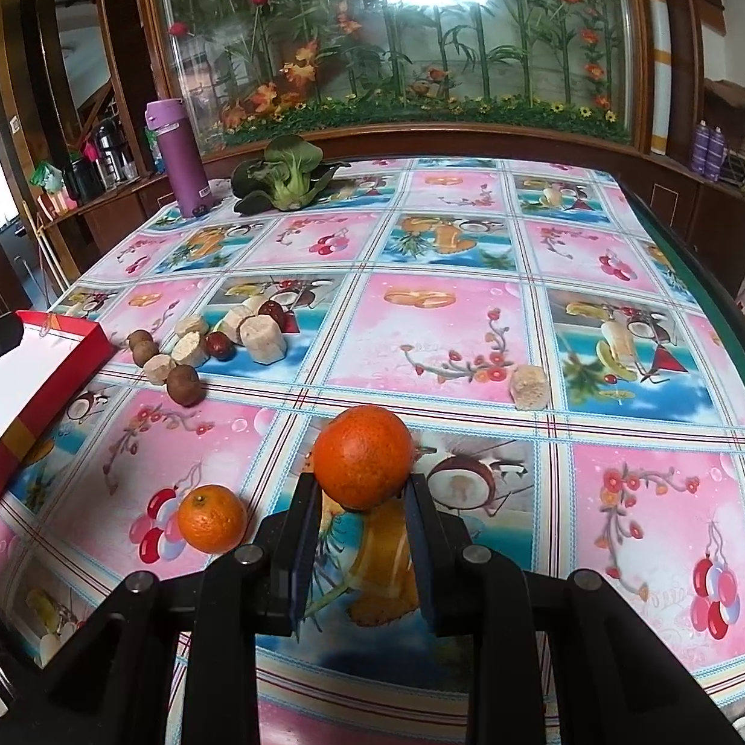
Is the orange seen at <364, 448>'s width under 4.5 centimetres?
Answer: yes
